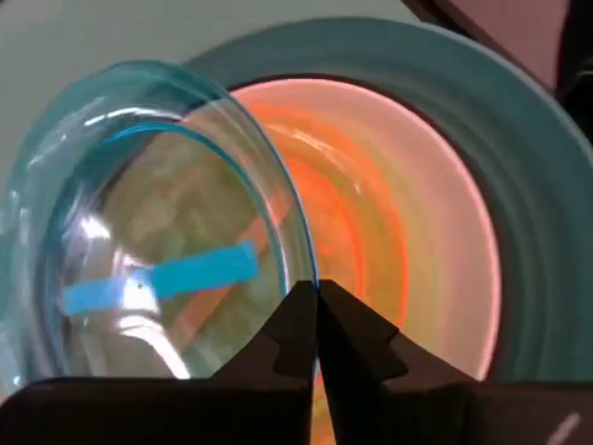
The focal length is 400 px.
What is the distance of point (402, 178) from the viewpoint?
0.171 m

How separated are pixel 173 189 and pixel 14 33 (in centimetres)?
40.8

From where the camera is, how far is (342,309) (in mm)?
84

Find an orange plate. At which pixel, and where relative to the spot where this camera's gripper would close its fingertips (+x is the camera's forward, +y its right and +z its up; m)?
(383,210), offset (0.062, 0.032, 0.025)

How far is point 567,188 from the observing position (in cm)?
15.0

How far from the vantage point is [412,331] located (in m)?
0.151

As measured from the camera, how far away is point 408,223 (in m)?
0.166

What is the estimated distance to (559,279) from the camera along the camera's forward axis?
14.1cm

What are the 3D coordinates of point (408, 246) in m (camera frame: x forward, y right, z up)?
(0.163, 0.045, -0.010)

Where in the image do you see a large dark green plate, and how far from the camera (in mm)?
[568,210], 147 mm

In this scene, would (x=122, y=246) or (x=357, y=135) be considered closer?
(x=122, y=246)

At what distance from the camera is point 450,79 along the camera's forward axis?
7.02 inches

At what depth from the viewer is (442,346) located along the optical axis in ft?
0.474

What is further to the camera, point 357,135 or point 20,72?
point 20,72

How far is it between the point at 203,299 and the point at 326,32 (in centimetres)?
15.2

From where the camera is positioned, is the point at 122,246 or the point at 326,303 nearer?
the point at 326,303

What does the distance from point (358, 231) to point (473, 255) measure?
0.151 feet

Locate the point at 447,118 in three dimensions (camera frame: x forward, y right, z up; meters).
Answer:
(0.173, 0.064, 0.044)

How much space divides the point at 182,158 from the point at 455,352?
0.121m
